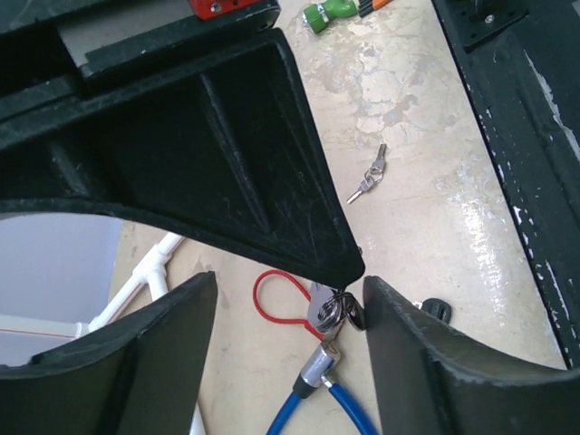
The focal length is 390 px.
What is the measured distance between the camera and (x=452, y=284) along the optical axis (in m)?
0.35

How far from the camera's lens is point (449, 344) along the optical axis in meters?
0.08

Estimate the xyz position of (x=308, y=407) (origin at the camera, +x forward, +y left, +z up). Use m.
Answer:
(0.400, -0.019, -0.197)

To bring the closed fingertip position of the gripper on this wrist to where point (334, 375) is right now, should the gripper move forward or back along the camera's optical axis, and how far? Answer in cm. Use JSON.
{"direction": "forward", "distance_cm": 24.6}

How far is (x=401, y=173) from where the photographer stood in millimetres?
431

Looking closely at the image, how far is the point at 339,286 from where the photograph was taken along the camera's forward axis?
0.13 meters

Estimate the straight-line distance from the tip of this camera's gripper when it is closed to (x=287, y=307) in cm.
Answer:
32.8

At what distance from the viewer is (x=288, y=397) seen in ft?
1.38

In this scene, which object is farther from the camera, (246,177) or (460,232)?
(460,232)

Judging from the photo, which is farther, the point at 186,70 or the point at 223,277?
the point at 223,277

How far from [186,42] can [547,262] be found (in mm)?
326

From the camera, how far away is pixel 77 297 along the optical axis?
0.74 m

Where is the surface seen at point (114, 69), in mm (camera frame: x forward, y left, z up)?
(87, 38, 32)

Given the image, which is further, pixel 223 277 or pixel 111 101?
pixel 223 277

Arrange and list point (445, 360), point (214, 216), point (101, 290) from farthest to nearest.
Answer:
1. point (101, 290)
2. point (214, 216)
3. point (445, 360)

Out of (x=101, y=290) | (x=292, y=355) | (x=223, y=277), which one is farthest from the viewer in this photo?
(x=101, y=290)

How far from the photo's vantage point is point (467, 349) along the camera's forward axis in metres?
0.08

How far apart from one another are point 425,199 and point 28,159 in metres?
0.37

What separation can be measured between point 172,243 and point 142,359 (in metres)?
0.59

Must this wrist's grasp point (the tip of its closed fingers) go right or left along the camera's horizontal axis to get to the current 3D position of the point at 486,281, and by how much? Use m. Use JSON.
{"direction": "right", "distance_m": 0.173}

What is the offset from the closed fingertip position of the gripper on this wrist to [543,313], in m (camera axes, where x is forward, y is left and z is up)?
(0.148, -0.202, -0.050)

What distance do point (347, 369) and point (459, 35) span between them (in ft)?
1.27

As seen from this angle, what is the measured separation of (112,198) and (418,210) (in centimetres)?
34.8

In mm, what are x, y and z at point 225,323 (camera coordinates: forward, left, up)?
(526, 86, -142)

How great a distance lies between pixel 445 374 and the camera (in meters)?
0.06

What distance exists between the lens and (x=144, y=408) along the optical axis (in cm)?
7.3

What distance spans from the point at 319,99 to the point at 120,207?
504 mm
